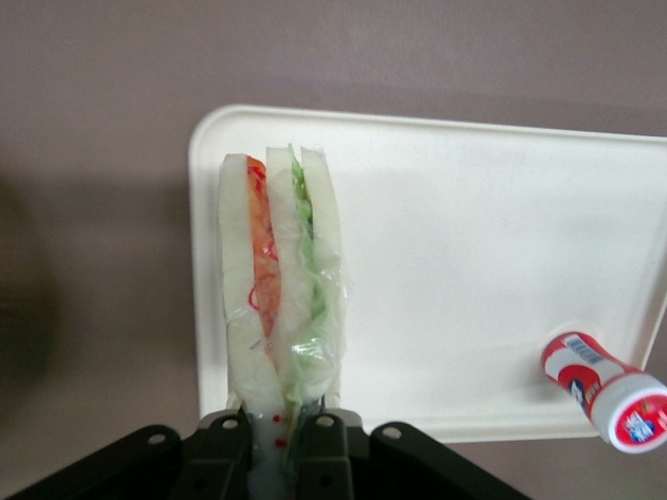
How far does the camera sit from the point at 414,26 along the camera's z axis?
267 millimetres

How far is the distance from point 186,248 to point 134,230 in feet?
0.120

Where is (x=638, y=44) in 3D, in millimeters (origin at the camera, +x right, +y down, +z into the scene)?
(214, -143, 286)

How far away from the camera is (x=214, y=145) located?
271 mm

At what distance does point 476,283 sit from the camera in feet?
1.069

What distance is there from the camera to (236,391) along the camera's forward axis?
0.121 meters

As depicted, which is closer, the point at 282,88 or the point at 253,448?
the point at 253,448

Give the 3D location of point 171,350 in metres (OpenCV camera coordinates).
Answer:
(-0.125, 0.077, 0.315)

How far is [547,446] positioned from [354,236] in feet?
0.945

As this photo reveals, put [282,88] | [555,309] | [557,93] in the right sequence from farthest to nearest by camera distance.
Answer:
1. [555,309]
2. [557,93]
3. [282,88]

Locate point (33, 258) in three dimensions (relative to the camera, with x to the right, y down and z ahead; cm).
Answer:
(-20.7, 0.6, 28.3)

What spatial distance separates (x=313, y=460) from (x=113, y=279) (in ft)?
0.833

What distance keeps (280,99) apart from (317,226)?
16.4cm

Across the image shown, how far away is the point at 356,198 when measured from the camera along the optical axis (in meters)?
0.294

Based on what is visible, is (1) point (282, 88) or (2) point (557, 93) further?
(2) point (557, 93)

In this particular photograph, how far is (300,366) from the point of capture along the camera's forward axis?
0.393ft

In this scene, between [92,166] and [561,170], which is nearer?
[92,166]

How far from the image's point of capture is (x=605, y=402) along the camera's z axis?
0.291 m

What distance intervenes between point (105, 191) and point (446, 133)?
23.7 cm

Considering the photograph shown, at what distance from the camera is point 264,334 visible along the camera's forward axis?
0.124 m

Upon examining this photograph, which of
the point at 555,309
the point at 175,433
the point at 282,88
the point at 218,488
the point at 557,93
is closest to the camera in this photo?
the point at 218,488

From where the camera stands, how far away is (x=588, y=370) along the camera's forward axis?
0.313 metres

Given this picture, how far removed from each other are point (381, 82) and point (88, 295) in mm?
255
